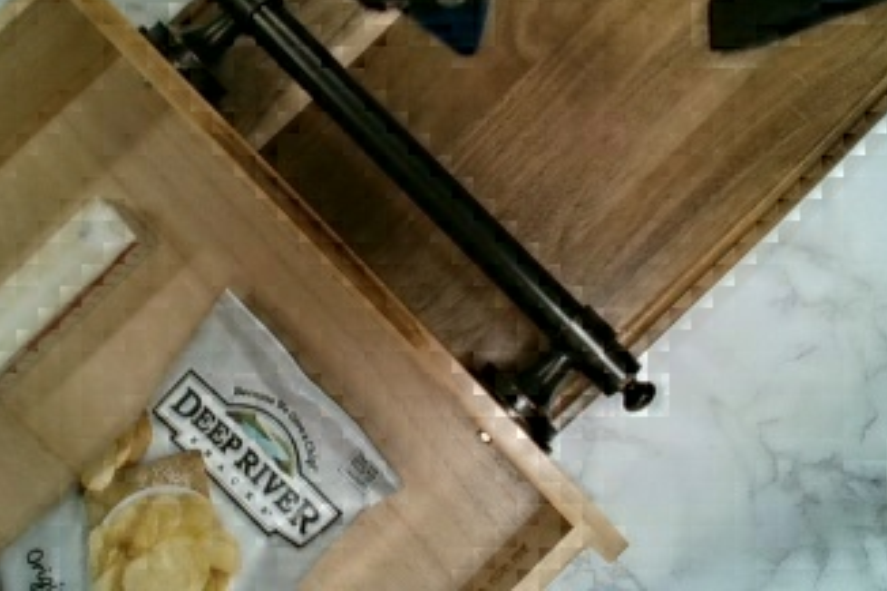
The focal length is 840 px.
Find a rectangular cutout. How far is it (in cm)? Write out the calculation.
Position in the image: (34, 298)
Endpoints: (11, 274), (54, 319)
Span in pixels = sqrt((54 - 11)**2 + (319 - 274)**2) = 62 px
True span ~ 3.0 cm
Depth = focal length * true span / span in pixels = 840 * 3.0 / 62 = 40.6 cm
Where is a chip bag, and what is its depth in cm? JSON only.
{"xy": [210, 480], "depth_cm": 39.3}
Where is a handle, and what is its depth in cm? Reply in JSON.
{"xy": [414, 175], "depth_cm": 38.5}
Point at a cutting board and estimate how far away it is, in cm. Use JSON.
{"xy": [659, 142], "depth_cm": 45.0}
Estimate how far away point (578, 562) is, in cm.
43.9
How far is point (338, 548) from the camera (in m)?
0.421
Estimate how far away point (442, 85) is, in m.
0.463
